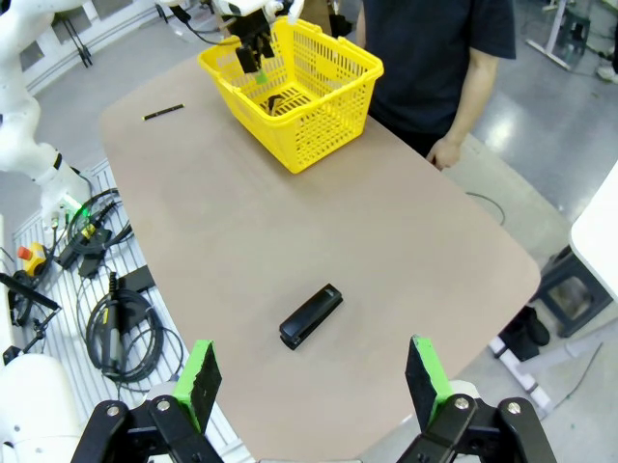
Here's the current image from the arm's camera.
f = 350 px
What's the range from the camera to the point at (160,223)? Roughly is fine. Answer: 71 cm
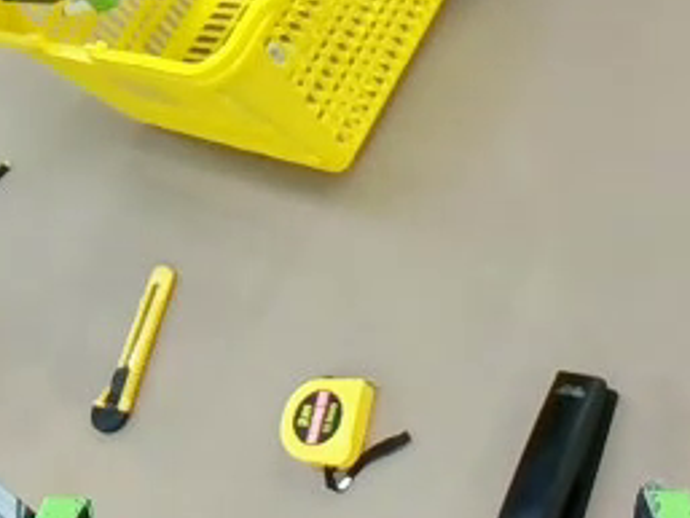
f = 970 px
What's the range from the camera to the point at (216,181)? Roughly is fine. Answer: 83 cm
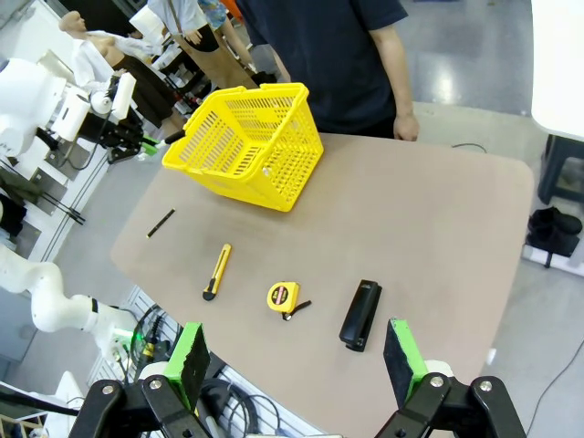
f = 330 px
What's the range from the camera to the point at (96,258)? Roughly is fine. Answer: 297 cm
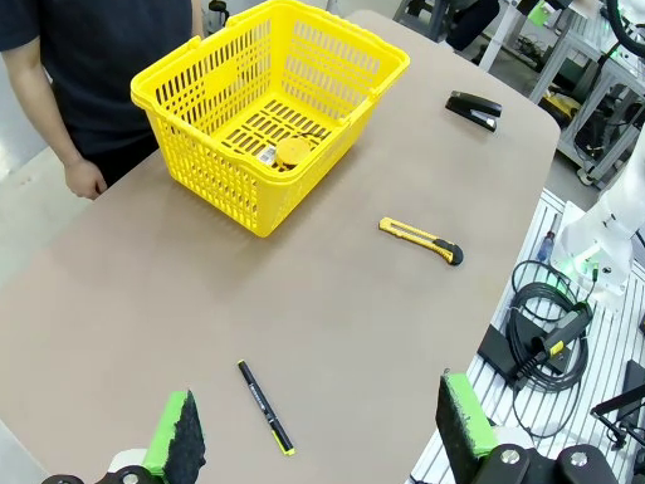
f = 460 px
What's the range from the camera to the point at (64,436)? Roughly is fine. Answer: 46 cm
